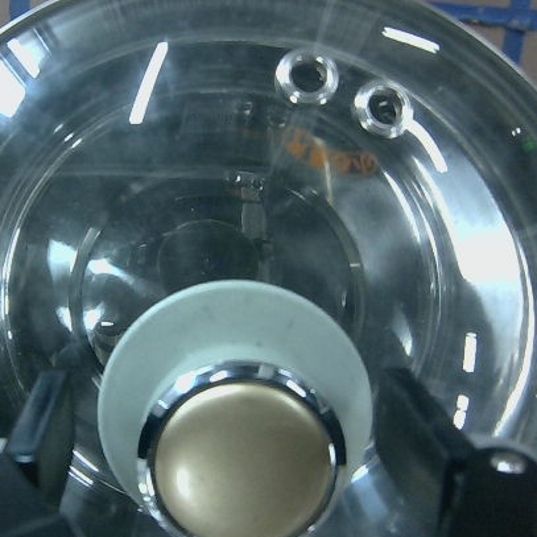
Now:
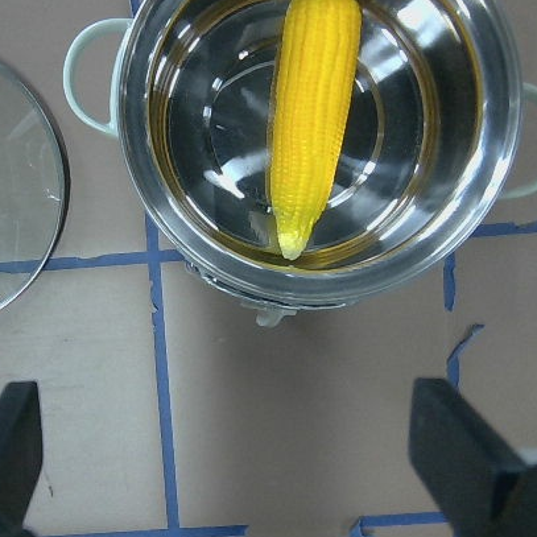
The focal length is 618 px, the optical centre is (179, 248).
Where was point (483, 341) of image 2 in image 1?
out of view
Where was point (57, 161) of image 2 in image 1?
out of view
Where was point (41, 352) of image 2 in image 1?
out of view
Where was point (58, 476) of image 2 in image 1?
out of view
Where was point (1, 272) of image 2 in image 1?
out of view
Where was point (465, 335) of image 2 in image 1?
out of view
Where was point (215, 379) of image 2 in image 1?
out of view
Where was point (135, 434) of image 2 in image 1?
out of view
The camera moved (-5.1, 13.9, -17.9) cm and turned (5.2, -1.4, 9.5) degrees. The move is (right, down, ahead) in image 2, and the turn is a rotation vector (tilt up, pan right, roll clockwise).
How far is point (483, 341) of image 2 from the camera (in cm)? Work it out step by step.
In image 1: out of view, so can't triangulate
Estimated depth ≈ 50.3 cm
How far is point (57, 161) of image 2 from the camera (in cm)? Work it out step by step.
In image 1: out of view, so can't triangulate
Estimated depth ≈ 50.3 cm
